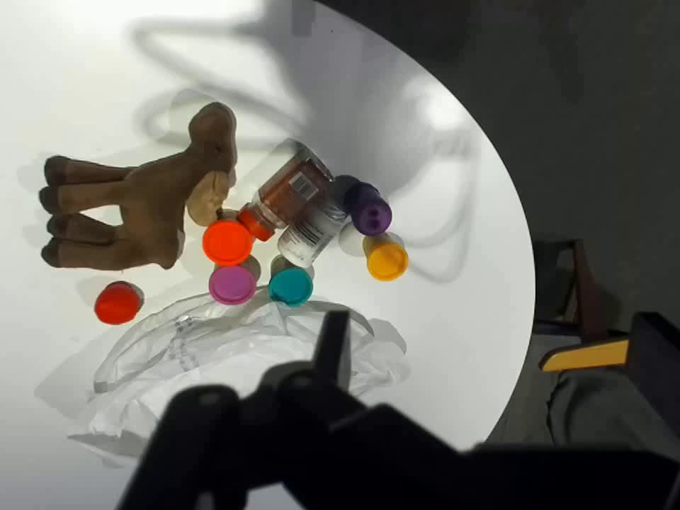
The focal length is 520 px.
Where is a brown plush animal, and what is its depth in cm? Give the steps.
Position in the image: (157, 213)
Edge pixels: (49, 233), (234, 170)
Apparent size = sqrt((234 - 49)^2 + (233 - 170)^2) = 195 px
Physical size: about 19.3 cm
Distance from the camera = focal length * physical size / apparent size = 520 * 19.3 / 195 = 51.5 cm
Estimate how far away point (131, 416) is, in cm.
59.8
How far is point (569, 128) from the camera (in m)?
1.525
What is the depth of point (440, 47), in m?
1.324
